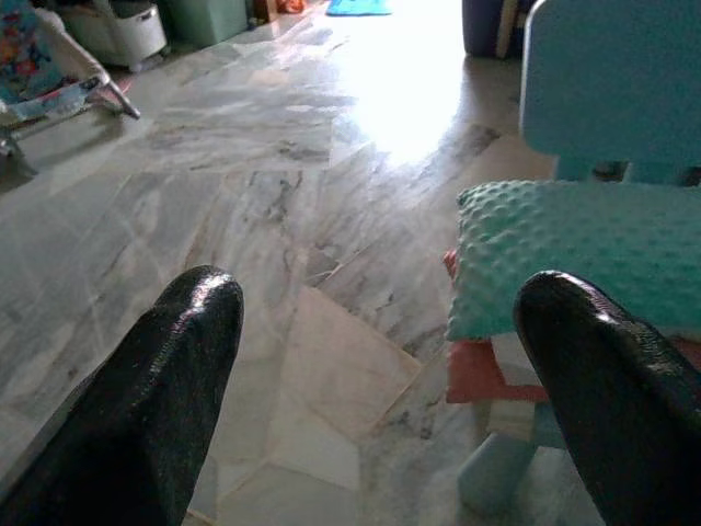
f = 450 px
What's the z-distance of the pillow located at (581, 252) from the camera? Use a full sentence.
The pillow located at (581, 252) has a depth from the camera of 47.1 cm.
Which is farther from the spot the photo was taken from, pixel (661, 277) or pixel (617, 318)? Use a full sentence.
Checking pixel (661, 277) against pixel (617, 318), the farther from the camera turns out to be pixel (661, 277).
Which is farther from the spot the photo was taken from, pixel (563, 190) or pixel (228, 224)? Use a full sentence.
Seen from the camera, of pixel (563, 190) and pixel (228, 224) the further one is pixel (228, 224).
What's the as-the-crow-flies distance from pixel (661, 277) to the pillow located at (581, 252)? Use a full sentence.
The real-world distance between pixel (661, 277) and the pillow located at (581, 252) is approximately 7.6 cm.
